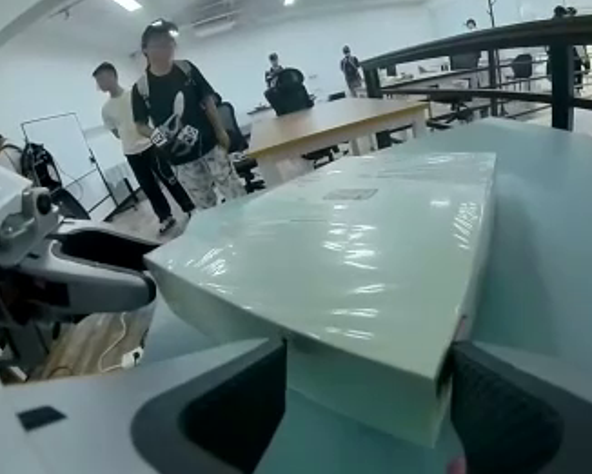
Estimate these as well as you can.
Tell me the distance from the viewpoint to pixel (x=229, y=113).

285.1 cm.

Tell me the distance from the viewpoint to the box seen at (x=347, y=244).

14.2 cm.

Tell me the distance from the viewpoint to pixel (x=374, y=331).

9.9 cm.

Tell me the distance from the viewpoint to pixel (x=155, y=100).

157.0 cm.

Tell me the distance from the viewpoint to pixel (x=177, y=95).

157.2 cm.

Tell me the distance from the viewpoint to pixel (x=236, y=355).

9.3 cm.

